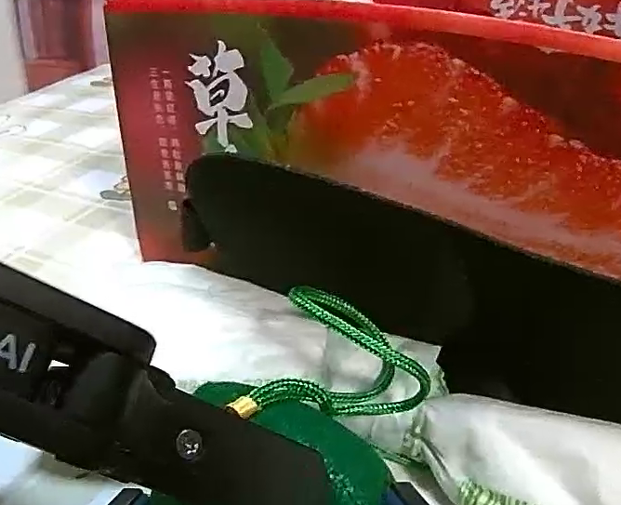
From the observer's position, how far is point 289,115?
241mm

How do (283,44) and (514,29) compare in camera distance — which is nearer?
(514,29)

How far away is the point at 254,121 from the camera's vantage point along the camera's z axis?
252mm

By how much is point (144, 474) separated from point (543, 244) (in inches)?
5.75

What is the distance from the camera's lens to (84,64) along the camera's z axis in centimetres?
99.7

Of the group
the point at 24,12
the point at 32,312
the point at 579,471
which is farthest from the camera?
the point at 24,12

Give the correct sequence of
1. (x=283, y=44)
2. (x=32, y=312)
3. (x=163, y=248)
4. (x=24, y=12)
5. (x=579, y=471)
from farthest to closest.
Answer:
(x=24, y=12), (x=163, y=248), (x=283, y=44), (x=579, y=471), (x=32, y=312)

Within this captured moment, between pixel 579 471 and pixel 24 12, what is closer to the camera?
pixel 579 471

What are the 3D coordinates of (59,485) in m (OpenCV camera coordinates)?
(-0.082, 0.075, 0.208)

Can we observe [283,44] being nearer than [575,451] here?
No

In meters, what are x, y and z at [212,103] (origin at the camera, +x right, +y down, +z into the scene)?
(-0.037, -0.057, 0.259)

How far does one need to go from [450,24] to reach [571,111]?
4.3 centimetres

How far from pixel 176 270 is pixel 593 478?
200 millimetres

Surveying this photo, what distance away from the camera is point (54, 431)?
107mm

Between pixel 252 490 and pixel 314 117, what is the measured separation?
0.149 metres

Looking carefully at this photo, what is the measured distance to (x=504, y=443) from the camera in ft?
0.592

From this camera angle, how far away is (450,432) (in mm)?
188

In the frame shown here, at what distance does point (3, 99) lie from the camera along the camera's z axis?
1.176 meters

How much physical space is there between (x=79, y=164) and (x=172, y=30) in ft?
0.754

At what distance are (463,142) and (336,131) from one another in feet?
0.149

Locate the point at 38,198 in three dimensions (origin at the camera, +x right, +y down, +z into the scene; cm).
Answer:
(-16.9, -3.7, 41.1)

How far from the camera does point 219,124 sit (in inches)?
10.25

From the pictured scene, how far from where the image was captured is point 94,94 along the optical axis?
1.996 feet
